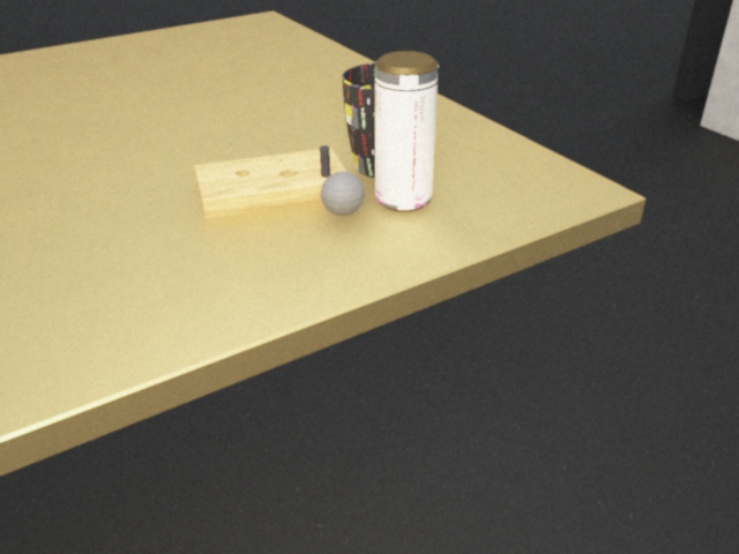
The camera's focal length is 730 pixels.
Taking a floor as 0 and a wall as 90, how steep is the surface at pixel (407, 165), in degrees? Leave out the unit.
90
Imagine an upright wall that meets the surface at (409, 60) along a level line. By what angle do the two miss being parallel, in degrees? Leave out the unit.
90
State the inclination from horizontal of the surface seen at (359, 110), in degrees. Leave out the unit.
86
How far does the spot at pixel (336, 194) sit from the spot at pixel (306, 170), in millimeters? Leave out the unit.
76
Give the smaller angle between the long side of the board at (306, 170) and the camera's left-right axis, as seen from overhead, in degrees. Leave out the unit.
17
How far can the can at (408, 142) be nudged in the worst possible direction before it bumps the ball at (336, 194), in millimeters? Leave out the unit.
15
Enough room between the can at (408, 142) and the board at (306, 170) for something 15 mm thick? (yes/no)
yes
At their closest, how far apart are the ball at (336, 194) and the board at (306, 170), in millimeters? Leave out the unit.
8
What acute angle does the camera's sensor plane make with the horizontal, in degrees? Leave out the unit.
56
